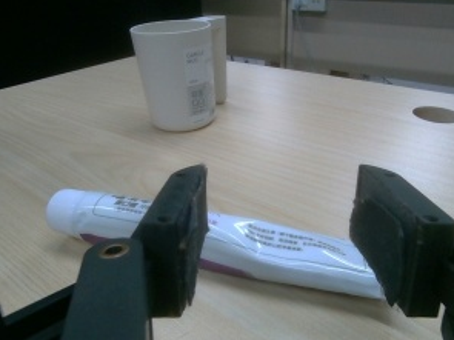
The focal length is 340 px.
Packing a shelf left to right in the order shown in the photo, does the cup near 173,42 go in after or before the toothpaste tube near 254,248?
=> before
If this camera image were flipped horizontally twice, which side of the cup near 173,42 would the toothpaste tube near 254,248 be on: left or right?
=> right
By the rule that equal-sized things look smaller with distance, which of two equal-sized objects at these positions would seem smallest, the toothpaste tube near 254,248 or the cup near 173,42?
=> the cup
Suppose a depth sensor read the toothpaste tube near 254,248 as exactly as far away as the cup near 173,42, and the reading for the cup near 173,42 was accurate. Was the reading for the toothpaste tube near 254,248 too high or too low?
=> too high
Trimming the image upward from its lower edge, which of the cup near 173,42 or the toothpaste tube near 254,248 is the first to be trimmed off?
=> the toothpaste tube
